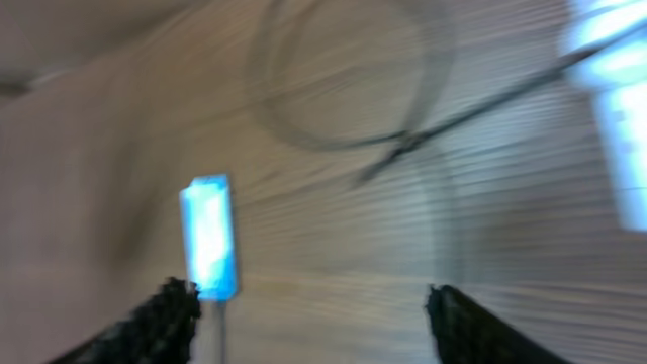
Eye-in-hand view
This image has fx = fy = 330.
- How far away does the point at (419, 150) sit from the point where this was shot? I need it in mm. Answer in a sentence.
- From where the picture was taken, the point at (419, 150) is about 316 millimetres away.
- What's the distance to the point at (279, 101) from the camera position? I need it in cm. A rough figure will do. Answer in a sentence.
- From the lens, the point at (279, 101) is about 39 centimetres away.
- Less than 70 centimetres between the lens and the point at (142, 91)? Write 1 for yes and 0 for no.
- 1
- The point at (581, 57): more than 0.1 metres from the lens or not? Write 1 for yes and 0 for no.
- 1
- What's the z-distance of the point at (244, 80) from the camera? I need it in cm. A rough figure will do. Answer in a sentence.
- The range from the camera to the point at (244, 80) is 42 centimetres.
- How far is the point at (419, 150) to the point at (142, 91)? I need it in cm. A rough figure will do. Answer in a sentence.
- Between the point at (419, 150) and the point at (142, 91), the distance is 45 centimetres.
